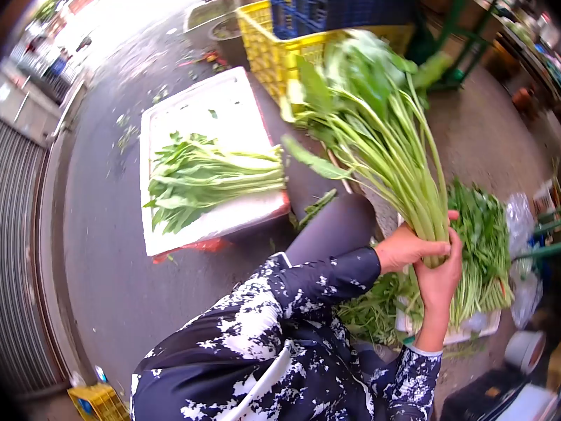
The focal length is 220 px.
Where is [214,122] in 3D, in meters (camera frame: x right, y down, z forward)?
(-0.226, -0.300, 0.669)

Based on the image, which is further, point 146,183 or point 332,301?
point 146,183

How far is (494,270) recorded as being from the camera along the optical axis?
1.338ft

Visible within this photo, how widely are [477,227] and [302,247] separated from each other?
0.609 metres

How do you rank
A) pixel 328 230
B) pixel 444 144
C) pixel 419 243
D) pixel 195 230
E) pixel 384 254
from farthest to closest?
pixel 444 144, pixel 195 230, pixel 328 230, pixel 384 254, pixel 419 243

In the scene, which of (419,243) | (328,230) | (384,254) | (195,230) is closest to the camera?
(419,243)

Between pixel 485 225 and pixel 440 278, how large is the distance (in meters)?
0.495

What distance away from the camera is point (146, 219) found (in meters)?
0.578

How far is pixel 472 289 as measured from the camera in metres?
0.457

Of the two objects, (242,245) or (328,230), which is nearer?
(328,230)

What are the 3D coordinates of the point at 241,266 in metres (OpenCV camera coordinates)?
(-0.170, 0.240, 0.908)

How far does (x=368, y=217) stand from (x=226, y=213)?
364 millimetres

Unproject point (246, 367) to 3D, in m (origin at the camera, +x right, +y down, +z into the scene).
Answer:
(-0.029, 0.123, 0.135)

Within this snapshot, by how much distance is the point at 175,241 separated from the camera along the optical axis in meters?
0.562

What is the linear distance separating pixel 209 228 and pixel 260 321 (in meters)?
0.383

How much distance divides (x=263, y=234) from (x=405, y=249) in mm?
699

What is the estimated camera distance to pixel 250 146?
56.5 centimetres

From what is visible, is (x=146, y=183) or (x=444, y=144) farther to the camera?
(x=444, y=144)

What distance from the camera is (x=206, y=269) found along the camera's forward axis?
90.8 cm

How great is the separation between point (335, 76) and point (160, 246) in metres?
0.596

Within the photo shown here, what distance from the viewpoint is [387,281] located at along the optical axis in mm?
620

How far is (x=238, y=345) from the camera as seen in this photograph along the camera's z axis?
0.167 metres

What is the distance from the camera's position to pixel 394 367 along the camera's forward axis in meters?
0.324
